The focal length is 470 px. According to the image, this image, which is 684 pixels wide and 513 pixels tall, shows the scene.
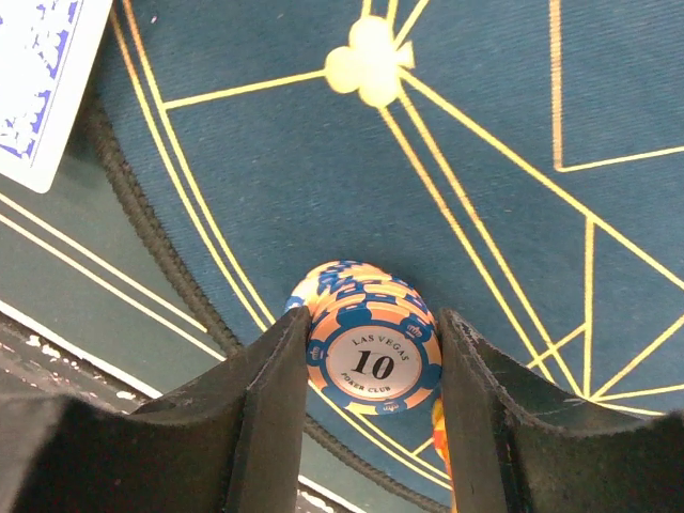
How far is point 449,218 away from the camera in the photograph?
0.508ft

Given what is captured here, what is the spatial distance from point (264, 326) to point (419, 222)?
0.232 ft

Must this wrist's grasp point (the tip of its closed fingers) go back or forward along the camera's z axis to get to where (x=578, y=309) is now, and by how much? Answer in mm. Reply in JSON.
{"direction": "forward", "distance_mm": 20}

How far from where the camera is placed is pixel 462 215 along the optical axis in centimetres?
15.4

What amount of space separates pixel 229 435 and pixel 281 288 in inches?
4.05

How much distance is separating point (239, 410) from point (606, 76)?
0.136 metres

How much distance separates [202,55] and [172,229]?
57 mm

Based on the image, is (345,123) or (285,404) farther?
(345,123)

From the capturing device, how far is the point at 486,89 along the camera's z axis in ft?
0.448

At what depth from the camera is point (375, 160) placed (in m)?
0.148

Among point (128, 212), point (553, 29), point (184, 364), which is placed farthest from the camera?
point (184, 364)

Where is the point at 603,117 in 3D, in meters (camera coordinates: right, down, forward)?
(0.081, -0.043, 0.137)

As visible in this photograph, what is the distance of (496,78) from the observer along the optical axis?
13.5 cm

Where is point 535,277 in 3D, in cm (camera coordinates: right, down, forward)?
(7.0, 0.8, 16.2)

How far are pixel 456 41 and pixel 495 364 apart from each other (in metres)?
0.093

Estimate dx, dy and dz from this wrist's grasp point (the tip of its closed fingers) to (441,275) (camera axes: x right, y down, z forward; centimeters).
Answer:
(2.6, -2.2, 1.7)

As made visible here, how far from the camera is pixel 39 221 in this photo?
0.168 metres

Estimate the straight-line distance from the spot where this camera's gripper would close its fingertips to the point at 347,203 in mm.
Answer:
47

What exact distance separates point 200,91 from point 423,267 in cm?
9.1

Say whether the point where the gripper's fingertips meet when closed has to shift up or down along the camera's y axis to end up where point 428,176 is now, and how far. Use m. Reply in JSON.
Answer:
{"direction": "up", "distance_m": 0.054}

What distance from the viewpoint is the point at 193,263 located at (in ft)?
0.551

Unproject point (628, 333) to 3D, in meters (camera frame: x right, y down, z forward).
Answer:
(0.111, 0.030, 0.170)

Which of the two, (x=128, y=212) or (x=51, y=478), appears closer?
(x=51, y=478)

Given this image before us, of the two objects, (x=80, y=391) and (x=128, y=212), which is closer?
(x=128, y=212)

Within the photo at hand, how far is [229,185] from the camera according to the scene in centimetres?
15.5

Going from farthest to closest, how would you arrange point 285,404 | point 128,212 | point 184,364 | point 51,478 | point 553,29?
point 184,364, point 128,212, point 553,29, point 285,404, point 51,478

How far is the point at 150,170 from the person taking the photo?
6.07 inches
